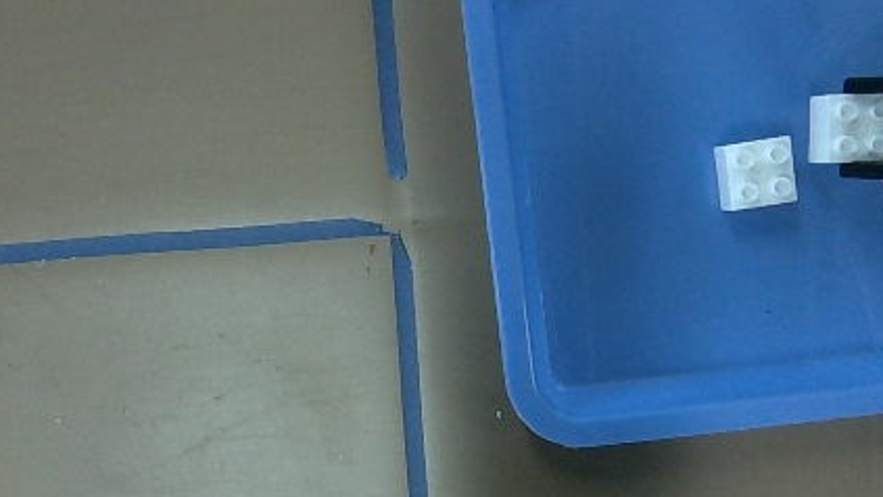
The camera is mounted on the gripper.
Question: Does the block at pixel (x=756, y=176) appear somewhere other than left of the photo's centre?
Answer: yes

Question: Rotate the picture 90 degrees anticlockwise: which edge, bottom or top, is the block at pixel (x=756, y=176) now closer to?
Answer: top

